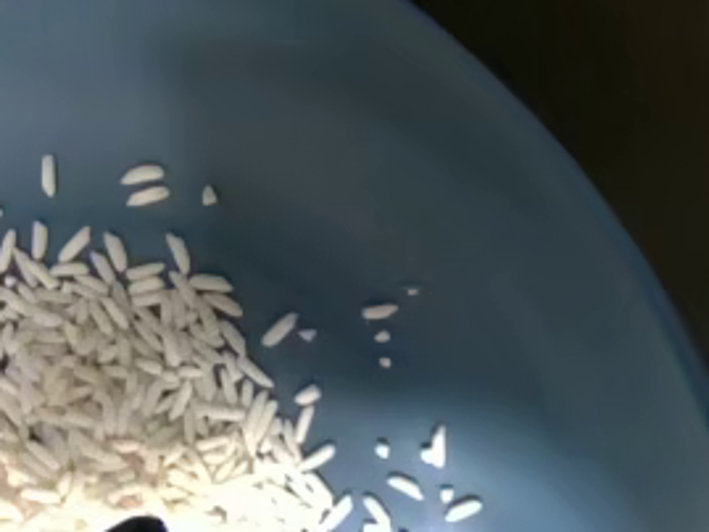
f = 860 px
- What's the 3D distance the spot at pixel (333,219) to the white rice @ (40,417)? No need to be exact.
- around 55 mm
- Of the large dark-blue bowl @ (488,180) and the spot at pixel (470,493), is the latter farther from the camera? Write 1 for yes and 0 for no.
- 1
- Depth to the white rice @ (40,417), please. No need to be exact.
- around 145 mm
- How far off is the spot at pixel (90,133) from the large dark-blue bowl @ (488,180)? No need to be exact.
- around 71 mm
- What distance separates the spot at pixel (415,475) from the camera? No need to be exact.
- around 136 mm
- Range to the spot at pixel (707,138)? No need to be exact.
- around 126 mm
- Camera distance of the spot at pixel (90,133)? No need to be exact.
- around 141 mm
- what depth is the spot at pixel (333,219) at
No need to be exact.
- around 133 mm
